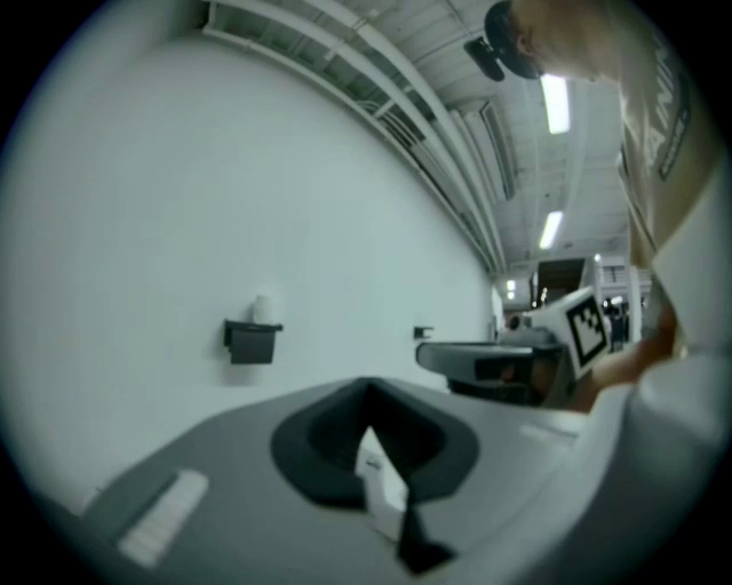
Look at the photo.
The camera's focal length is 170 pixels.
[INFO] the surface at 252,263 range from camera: 54 centimeters
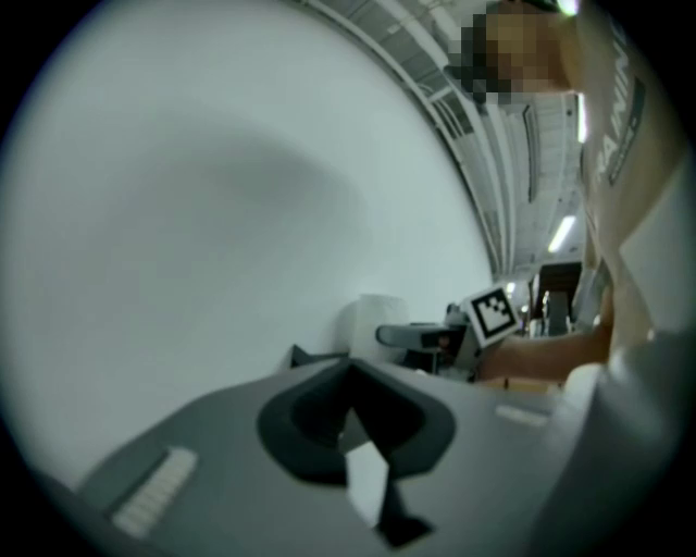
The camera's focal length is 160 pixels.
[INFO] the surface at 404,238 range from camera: 43 centimeters
